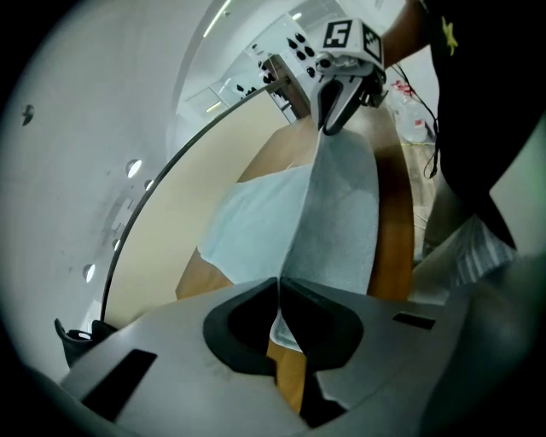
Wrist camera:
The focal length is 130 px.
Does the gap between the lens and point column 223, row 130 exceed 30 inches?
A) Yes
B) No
B)
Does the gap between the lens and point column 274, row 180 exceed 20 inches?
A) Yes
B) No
B)
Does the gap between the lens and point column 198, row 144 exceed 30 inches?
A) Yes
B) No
B)
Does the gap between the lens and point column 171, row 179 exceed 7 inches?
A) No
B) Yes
B)
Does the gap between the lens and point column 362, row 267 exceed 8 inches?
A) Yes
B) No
B)
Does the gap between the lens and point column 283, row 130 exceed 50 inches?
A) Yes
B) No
B)
